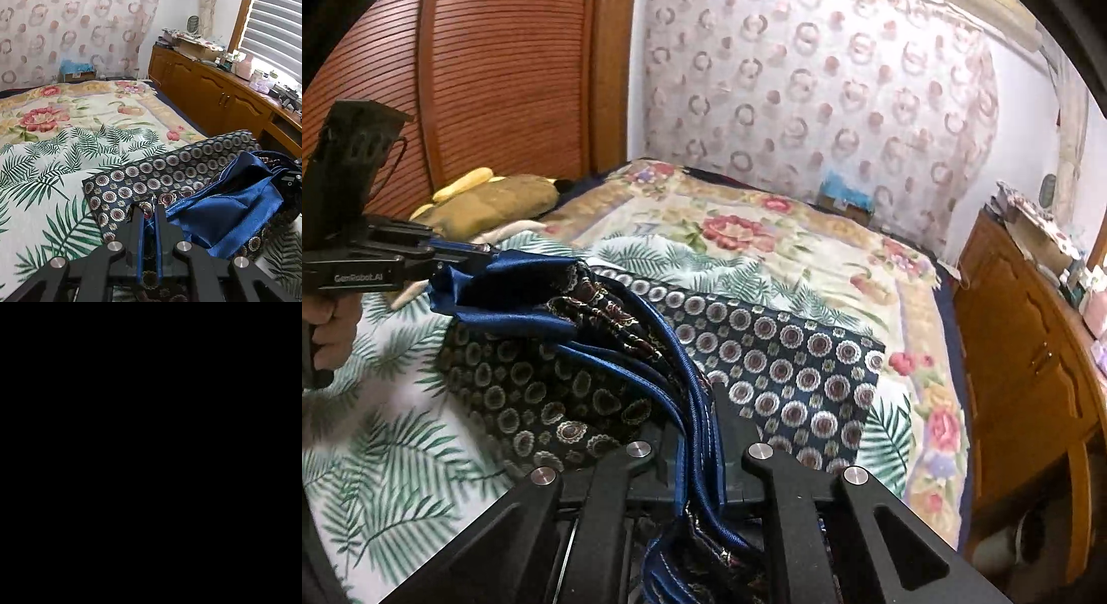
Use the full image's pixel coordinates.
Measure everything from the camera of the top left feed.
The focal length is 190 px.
[INFO] distance camera to the wooden cabinet located at (212, 88) (inches): 55
[INFO] d(the wooden cabinet located at (212, 88), the dark blue scarf located at (151, 173)) (inches): 54
[INFO] closest between the floral quilt located at (55, 113) and the dark blue scarf located at (151, 173): dark blue scarf
[INFO] the surface at (182, 103) z distance from camera (inches): 68
[INFO] depth reading for the surface at (153, 15) (inches): 63
[INFO] measured distance the floral quilt located at (55, 113) to the surface at (190, 103) (inches): 47
